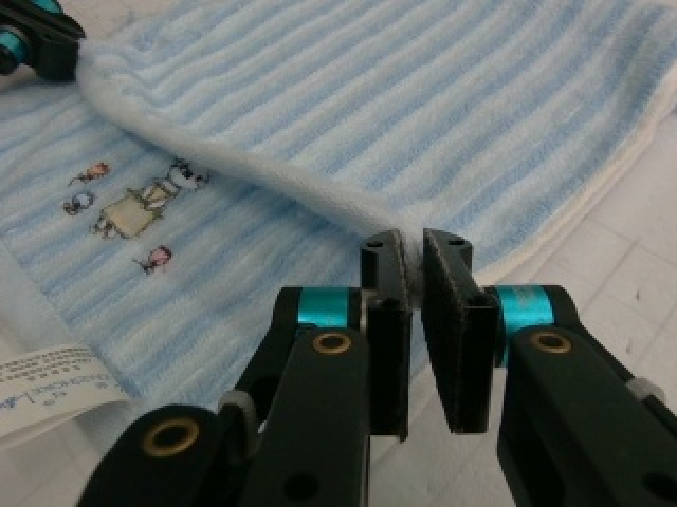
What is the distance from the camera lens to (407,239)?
11.6cm

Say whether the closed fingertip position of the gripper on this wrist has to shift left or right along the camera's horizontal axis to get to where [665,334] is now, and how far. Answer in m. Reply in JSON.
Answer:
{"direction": "right", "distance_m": 0.080}

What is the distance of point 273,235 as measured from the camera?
0.550 ft

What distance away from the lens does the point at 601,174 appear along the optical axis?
16.7 cm

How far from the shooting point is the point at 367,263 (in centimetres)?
9.4

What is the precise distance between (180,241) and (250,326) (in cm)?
4.8

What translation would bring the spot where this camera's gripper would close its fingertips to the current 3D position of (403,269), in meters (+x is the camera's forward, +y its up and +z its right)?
(-0.020, 0.003, -0.002)

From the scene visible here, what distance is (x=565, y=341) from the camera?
0.220 feet

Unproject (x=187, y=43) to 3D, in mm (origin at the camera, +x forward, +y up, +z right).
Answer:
(260, 117, -84)

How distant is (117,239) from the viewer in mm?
176

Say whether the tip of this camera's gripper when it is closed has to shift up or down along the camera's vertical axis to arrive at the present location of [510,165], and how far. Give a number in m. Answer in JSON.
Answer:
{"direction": "up", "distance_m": 0.041}

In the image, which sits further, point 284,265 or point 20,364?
point 284,265

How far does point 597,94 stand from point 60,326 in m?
0.23

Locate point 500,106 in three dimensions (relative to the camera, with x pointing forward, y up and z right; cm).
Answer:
(19.6, 6.4, 7.1)

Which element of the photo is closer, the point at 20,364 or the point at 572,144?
the point at 20,364

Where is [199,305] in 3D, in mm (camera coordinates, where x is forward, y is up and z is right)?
(155, -17, -46)

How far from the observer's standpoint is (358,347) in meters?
0.07

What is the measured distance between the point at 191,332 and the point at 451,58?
174 millimetres

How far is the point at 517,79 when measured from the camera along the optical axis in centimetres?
20.6

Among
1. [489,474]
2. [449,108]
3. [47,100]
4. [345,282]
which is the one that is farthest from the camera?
[47,100]

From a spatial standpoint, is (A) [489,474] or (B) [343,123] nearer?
(A) [489,474]

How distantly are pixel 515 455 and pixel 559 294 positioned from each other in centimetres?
2.9

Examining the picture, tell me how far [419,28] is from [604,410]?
23.4cm

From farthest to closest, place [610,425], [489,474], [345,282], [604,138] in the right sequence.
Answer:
1. [604,138]
2. [345,282]
3. [489,474]
4. [610,425]

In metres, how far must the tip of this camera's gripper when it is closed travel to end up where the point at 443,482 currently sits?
0.05

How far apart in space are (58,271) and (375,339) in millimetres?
142

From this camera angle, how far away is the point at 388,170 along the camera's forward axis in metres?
0.18
